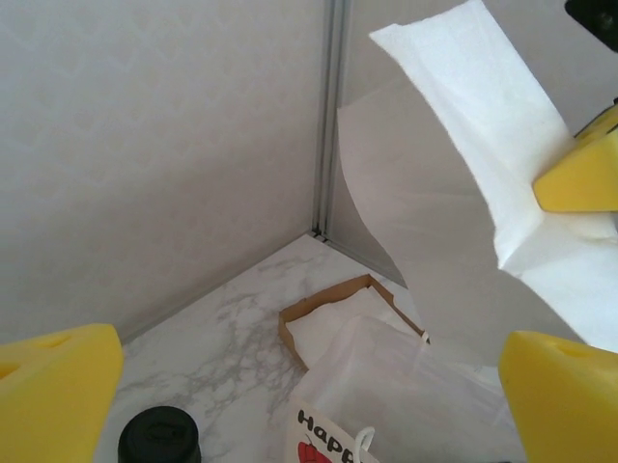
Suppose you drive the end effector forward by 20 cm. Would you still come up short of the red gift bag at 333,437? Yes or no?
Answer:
no
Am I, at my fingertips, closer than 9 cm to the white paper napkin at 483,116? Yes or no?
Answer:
no
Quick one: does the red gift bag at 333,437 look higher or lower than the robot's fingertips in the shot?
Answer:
lower
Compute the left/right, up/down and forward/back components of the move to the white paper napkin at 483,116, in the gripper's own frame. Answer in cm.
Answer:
right: 7.3 cm, up: 3.5 cm, forward: 9.9 cm
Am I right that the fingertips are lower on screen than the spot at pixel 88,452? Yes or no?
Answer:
no
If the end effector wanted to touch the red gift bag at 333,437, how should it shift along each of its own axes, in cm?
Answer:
right: 1.6 cm, down: 19.3 cm, forward: 9.5 cm
